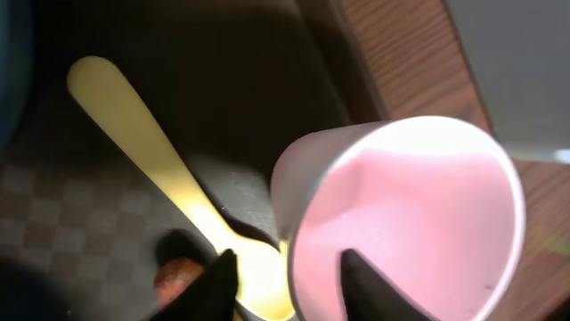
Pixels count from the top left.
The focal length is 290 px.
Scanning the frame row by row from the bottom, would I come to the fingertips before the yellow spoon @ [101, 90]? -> Yes.
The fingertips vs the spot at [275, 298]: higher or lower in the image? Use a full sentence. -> The fingertips are higher in the image.
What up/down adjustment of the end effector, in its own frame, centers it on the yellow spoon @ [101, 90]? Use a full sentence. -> To bring the jaws onto the yellow spoon @ [101, 90] vertically in the wrist view, the gripper should travel 1.7 inches up.
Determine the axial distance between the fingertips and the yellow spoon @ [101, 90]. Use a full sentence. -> Along the tool axis, the yellow spoon @ [101, 90] sits beyond the tool tip by 2.3 inches.
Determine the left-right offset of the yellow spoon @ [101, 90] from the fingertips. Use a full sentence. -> The sideways correction needed to align the end effector with the yellow spoon @ [101, 90] is 3.3 inches to the left.
